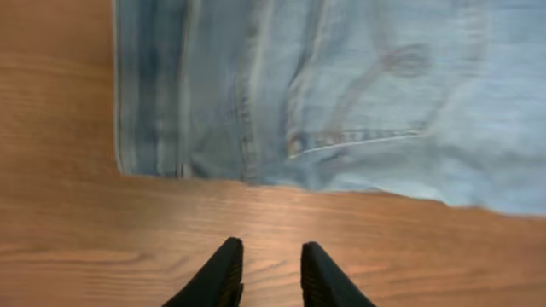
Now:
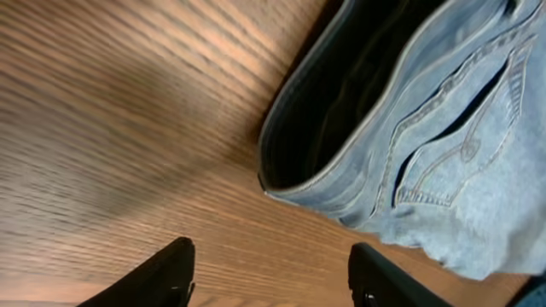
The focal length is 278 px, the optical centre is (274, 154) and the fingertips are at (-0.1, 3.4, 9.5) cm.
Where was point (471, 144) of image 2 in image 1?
[402, 55]
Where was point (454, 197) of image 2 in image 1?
[431, 121]
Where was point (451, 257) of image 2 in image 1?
[437, 191]
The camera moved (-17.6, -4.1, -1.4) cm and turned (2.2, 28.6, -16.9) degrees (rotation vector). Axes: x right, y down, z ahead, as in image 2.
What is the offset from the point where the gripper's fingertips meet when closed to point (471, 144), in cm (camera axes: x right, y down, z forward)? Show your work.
Match in image 1: (402, 55)
Lens distortion: small
Corrected for the turn = (402, 55) rotated by (-2.2, -28.6, 16.9) degrees = (275, 94)
Shift in x = 275 - 471 = -196 px
Pixels from centre = 275 - 274 = 1 px
Depth = (focal length * move right - pixels from centre * move ahead) / shift = (278 * (-17.6) - 1 * (-1.4)) / (-196) = (-4892.8 - (-1.4)) / (-196) = -4891.4 / (-196) = 25.0 cm
Right of the camera ~ 18.0 cm
Down from the camera ~ -0.9 cm
Offset = (right, down, depth) - fingertips = (18.0, -0.9, 25.0) - (-0.1, 3.4, 9.5) = (18.1, -4.3, 15.5) cm
Would closing now pinch that exact spot? no
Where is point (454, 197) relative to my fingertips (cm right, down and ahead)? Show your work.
Match in image 1: (431, 121)
Lens distortion: small
Corrected for the turn = (431, 121) rotated by (-2.2, -28.6, 16.9) degrees = (281, 157)
Shift in x = 281 - 454 = -173 px
Pixels from centre = 281 - 274 = 7 px
Depth = (focal length * move right - pixels from centre * move ahead) / shift = (278 * (-17.6) - 7 * (-1.4)) / (-173) = (-4892.8 - (-9.8)) / (-173) = -4883 / (-173) = 28.2 cm
Right of the camera ~ 18.5 cm
Down from the camera ~ 4.4 cm
Offset = (right, down, depth) - fingertips = (18.5, 4.4, 28.2) - (-0.1, 3.4, 9.5) = (18.6, 1.0, 18.7) cm
Would closing now pinch that exact spot? no
